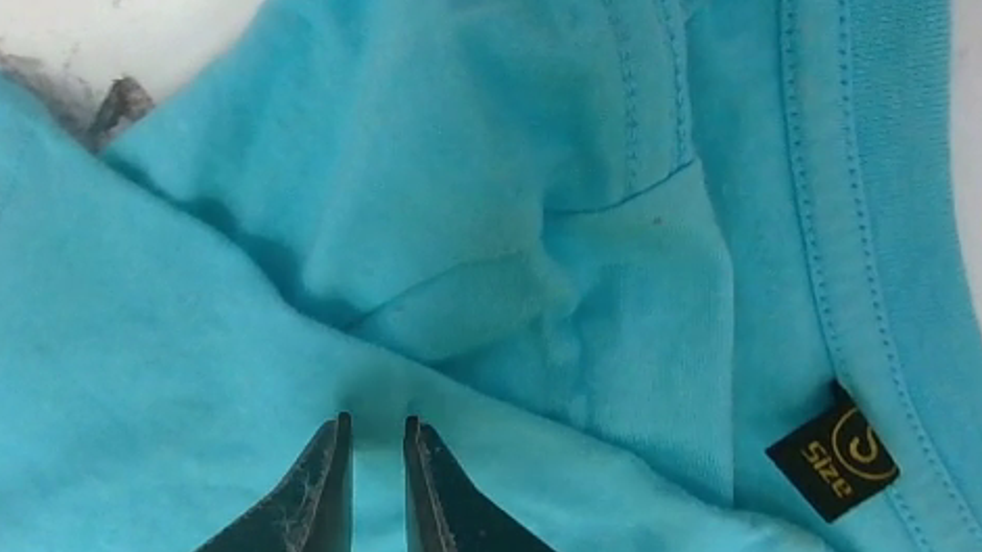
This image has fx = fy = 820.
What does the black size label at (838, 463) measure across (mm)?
16 mm.
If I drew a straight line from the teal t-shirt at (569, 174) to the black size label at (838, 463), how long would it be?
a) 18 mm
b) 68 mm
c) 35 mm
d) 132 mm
b) 68 mm
